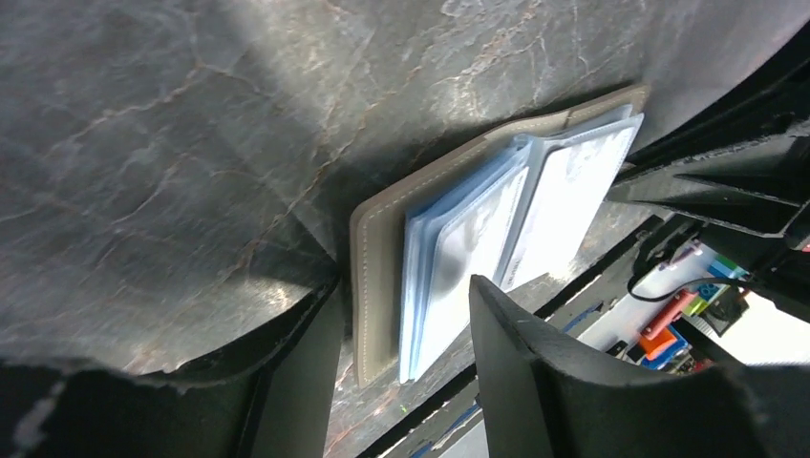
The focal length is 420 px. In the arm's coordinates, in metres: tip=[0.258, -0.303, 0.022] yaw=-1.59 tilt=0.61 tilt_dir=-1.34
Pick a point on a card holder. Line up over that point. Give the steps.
Card holder: at (378, 217)
Going straight down, the gripper lands at: (406, 281)
Offset right in the image ≈ -0.006 m
Offset up in the image ≈ 0.028 m
Image right, in the arm's axes = (cos(yaw), sin(yaw)) = (cos(-1.59), sin(-1.59)) = (-0.019, -1.000)
Image up, in the arm's axes = (-sin(yaw), cos(yaw)) = (1.000, -0.019)
Move = offset right · image right + offset up · image up = -0.006 · (-0.019, -1.000) + 0.028 · (1.000, -0.019) = (0.028, 0.005) m
Target = tip + move = (0.258, -0.303) + (0.028, 0.005) = (0.286, -0.298) m
Length of the move = √(0.028² + 0.005²) = 0.028 m
Lined up before moving (within 0.02 m)? 0.028 ≥ 0.02, so no
